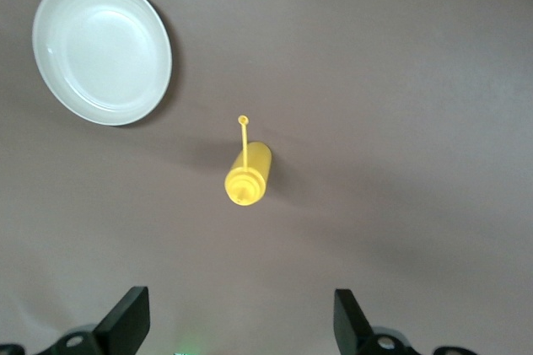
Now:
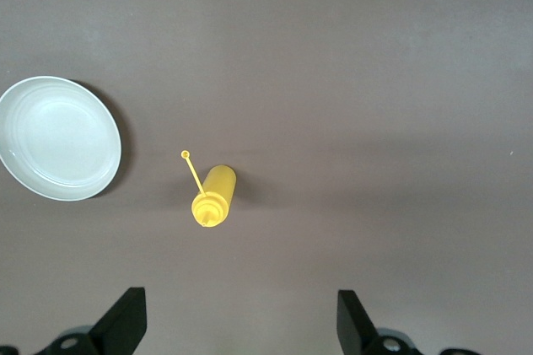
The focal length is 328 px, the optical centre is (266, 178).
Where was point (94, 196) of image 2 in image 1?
[117, 126]
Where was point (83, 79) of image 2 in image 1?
out of view
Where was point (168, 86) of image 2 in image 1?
[239, 40]
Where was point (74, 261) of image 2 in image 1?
[71, 184]
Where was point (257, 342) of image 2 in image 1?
[224, 328]
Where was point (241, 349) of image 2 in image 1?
[206, 329]
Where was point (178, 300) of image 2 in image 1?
[162, 260]
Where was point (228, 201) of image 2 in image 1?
[265, 184]
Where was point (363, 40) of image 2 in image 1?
[456, 70]
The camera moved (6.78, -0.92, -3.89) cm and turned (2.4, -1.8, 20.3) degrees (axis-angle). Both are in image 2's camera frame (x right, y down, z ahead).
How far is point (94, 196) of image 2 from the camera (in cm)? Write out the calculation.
In image 1: (117, 126)
Lens distortion: small
Without the rotation = (117, 126) rotated by (-2.4, 1.8, -20.3) degrees = (123, 192)
Disparity in x = 123 - 94 = 29 px
Pixels from centre = 123 - 266 = -143 px
Depth = (focal length * move right - pixels from centre * move ahead) / disparity = (328 * 6.78 - (-143) * (-3.89)) / 29 = (2223.84 - 556.27) / 29 = 1667.57 / 29 = 57.5 cm
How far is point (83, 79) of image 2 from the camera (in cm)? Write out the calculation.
In image 1: out of view, so can't triangulate
Depth by eye ≈ 50.5 cm
